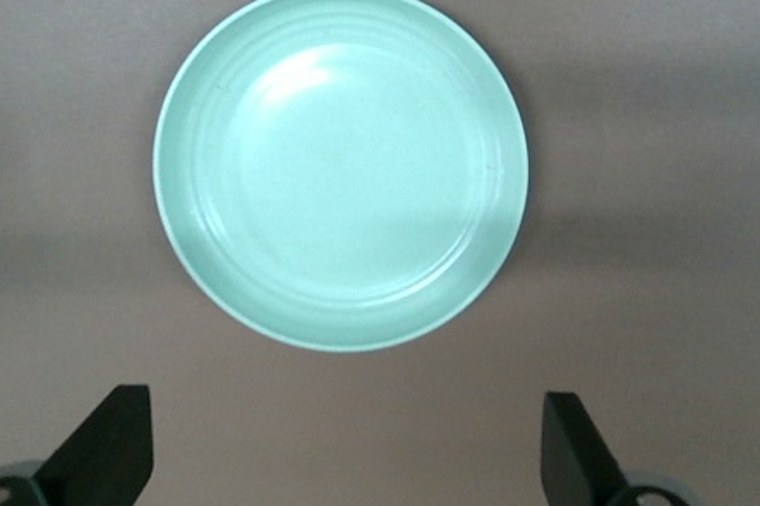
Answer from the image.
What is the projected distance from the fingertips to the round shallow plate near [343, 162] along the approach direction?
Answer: around 0.213 m
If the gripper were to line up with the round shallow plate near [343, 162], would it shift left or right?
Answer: left
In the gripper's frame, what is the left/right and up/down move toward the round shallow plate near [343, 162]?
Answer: left by 0.016 m / up by 0.052 m
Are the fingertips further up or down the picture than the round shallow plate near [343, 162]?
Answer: down
